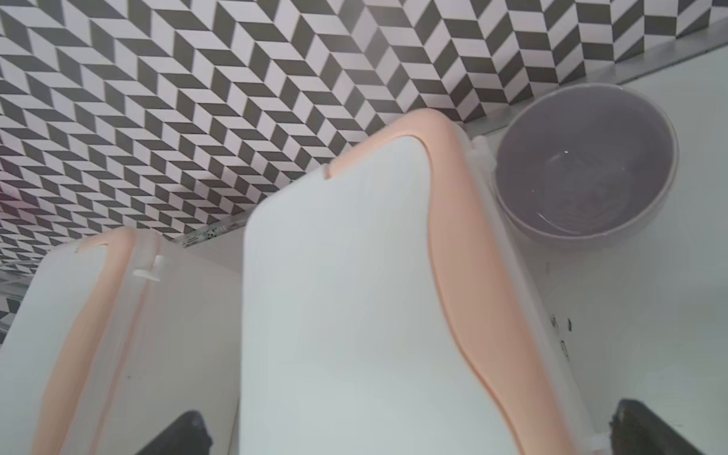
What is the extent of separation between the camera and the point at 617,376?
25.8 cm

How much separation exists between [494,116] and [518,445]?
317 mm

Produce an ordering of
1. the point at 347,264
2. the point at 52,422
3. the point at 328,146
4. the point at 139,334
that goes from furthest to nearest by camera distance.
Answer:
1. the point at 328,146
2. the point at 139,334
3. the point at 52,422
4. the point at 347,264

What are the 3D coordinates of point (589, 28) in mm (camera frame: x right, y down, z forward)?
(188, -155, 314)

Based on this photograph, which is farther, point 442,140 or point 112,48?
point 112,48

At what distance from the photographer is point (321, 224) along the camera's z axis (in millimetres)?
217

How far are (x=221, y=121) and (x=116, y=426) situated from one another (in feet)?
0.851

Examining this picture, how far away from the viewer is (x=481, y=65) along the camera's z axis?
0.347 metres

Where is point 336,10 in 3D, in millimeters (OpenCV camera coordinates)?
(-20, -160, 304)

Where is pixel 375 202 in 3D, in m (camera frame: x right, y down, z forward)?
(0.007, -0.012, 0.202)

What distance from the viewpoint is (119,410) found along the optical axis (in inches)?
12.31

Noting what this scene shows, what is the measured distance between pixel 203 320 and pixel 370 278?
0.844 feet

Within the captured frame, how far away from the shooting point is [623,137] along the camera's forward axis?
0.914 ft

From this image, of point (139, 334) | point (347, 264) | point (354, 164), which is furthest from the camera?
point (139, 334)

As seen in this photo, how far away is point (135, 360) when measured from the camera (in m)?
0.325

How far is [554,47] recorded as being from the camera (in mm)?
329

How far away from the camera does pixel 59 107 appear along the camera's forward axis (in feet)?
1.274

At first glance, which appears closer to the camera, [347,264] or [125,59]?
[347,264]

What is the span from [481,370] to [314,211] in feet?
0.393

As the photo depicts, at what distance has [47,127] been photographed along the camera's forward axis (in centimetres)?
41.3

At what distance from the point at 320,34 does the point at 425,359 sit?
0.265m

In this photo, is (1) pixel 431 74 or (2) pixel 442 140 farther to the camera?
(1) pixel 431 74

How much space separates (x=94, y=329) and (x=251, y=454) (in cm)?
19.4
